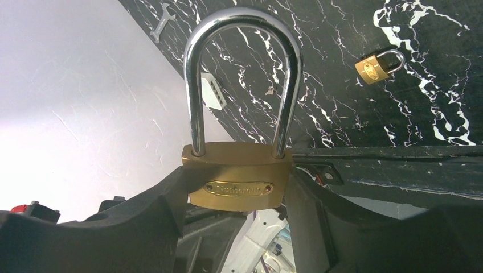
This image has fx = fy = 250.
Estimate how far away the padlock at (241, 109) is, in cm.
11.7
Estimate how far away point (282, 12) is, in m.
0.36
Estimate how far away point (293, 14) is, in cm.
35.6
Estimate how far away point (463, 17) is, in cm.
23.9
